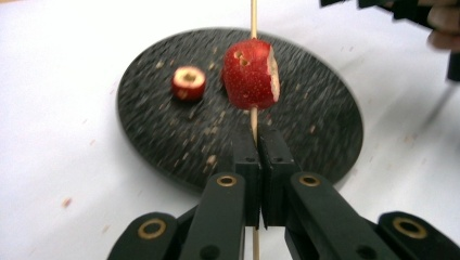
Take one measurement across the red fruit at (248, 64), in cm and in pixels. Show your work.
True span ≈ 2.4 cm
Endpoints: (246, 41), (254, 106)
Apparent span = √((254 − 246)² + (106 − 41)²) = 65 px
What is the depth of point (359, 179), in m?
0.190
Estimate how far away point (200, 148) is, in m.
0.173
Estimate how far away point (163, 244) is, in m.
0.051
